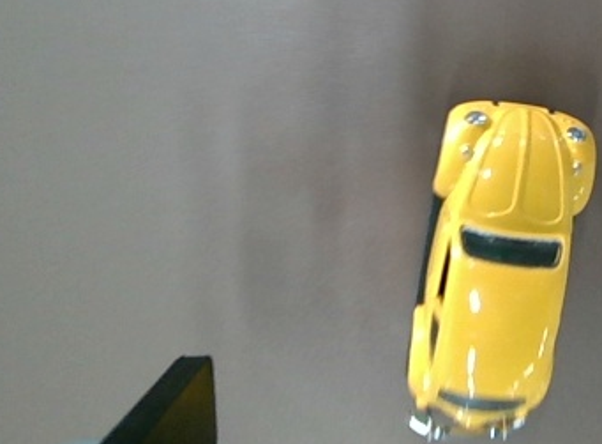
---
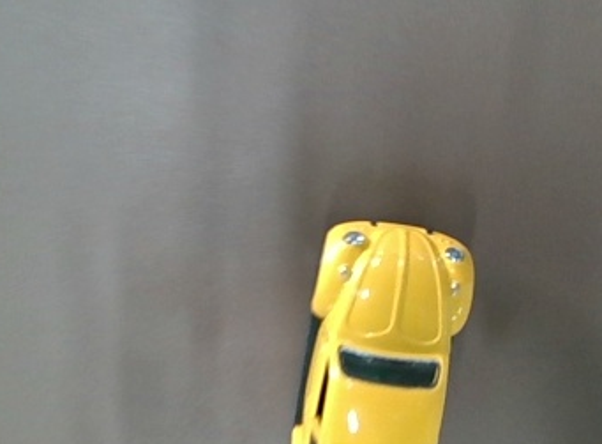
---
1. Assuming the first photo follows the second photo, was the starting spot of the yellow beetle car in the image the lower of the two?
yes
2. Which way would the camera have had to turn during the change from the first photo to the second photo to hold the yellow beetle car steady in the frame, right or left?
left
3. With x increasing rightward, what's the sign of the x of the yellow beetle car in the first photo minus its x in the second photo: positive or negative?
positive
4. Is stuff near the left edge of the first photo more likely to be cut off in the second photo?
yes
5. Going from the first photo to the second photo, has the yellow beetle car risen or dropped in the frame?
dropped
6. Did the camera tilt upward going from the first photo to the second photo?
yes
